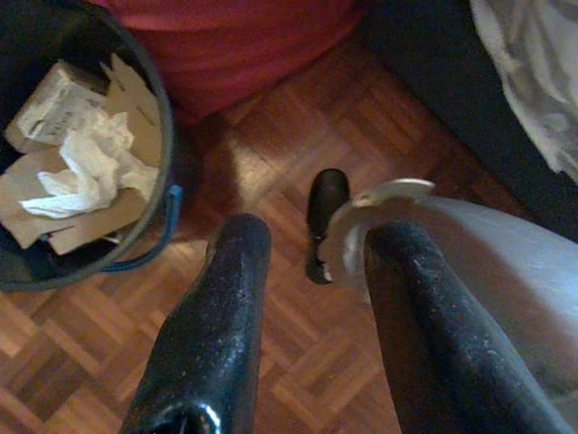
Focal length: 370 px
**Question:** How far is the surface at (x=414, y=240) from where the picture was taken? No need to be exact. Don't use digits.
**Answer:** three inches

**Question:** How far is the surface at (x=33, y=162) from where the picture was taken? No need to be exact. Don't use digits.
**Answer:** nineteen inches

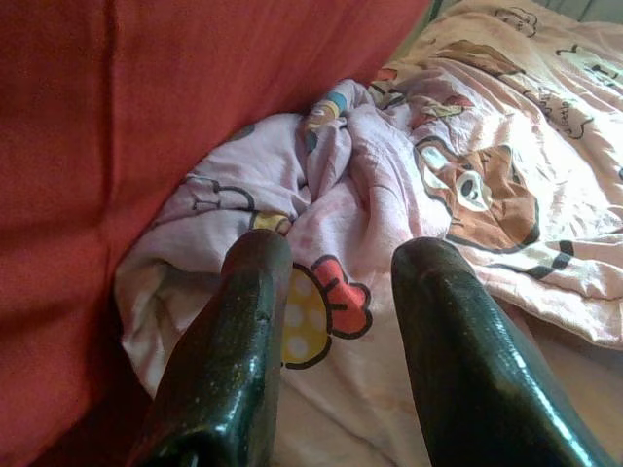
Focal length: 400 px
**Question:** How far is the surface at (x=590, y=108) from where the picture was taken? No need to be exact. Don't use digits.
**Answer:** twenty-nine inches

**Question:** How far is the surface at (x=80, y=276) from where the picture was taken? No need to be exact. Don't use digits.
**Answer:** eight inches

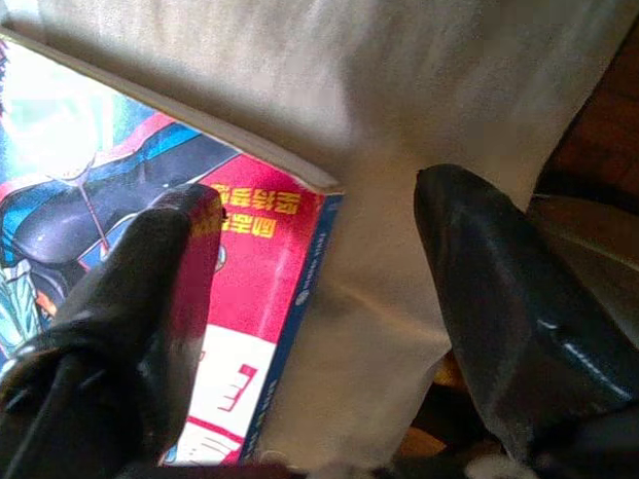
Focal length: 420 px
**Question:** How far is the surface at (x=529, y=32) from where the picture was taken? No need to be exact. Don't use digits.
**Answer:** four inches

**Question:** How far is the surface at (x=352, y=126) from where the picture was taken? No need to be exact. Don't use digits.
**Answer:** four inches

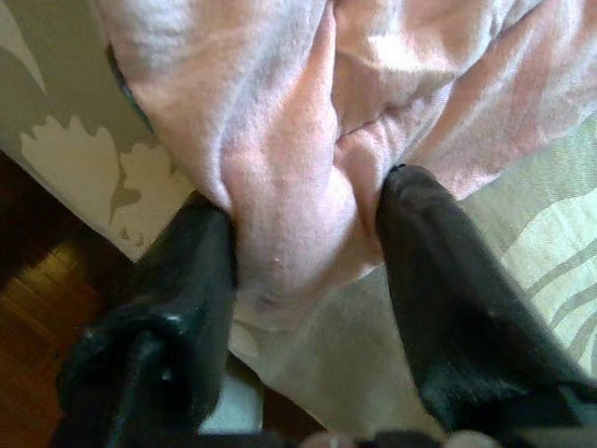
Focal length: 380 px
**Question:** How far is the surface at (x=358, y=216) from where the picture was taken? No need to be exact. Don't use digits.
**Answer:** four inches

**Question:** How far is the surface at (x=55, y=110) from where the picture was taken? No need to be exact. Don't use digits.
**Answer:** four inches

